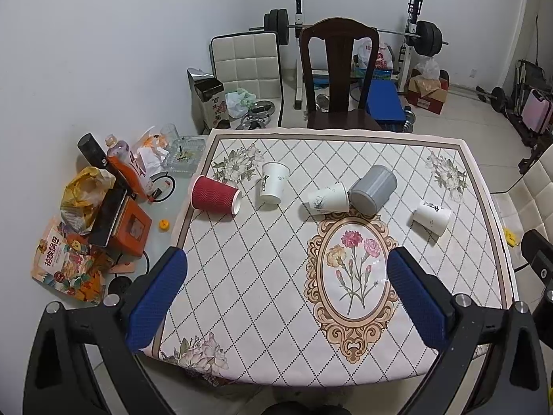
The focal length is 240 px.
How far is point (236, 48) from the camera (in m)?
1.269
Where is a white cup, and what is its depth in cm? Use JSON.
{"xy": [272, 177], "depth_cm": 59.0}
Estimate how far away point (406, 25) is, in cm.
168.6
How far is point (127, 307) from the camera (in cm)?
6.5
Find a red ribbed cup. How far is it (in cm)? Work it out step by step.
Position in the image: (215, 195)
Edge pixels: (210, 212), (221, 182)
Apparent size = √((221 − 210)² + (212 − 182)²) = 32 px
Real size ≈ 7.9 cm
Depth = focal length × real size / apparent size = 240 × 7.9 / 32 = 59.2 cm
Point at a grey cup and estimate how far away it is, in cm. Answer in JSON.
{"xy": [373, 184], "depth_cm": 53.6}
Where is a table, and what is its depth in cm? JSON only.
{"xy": [251, 277], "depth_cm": 49.5}
